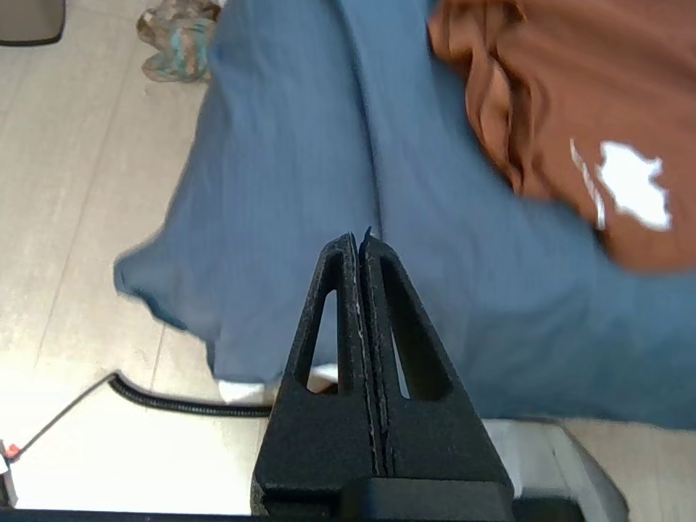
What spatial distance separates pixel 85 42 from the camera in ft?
3.583

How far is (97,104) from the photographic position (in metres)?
1.043

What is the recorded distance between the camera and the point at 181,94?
1100 millimetres

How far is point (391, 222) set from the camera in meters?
0.365

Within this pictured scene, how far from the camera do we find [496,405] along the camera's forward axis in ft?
1.855

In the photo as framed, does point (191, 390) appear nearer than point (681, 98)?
No

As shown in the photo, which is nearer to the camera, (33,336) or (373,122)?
(373,122)

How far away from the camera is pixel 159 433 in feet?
2.747

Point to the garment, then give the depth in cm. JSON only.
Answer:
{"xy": [633, 93], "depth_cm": 44.9}

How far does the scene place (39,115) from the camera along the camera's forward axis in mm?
1002

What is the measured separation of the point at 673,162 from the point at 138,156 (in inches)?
37.99

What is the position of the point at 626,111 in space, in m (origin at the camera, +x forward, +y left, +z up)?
(0.441, -0.250, 0.135)

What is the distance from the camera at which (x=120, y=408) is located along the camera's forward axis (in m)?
0.837

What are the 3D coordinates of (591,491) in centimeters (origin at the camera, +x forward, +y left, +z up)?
(69.5, -35.0, -33.3)

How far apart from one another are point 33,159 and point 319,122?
88.9cm

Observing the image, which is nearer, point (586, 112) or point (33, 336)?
point (586, 112)

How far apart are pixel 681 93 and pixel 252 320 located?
453 millimetres

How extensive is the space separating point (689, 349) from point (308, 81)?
0.440 meters
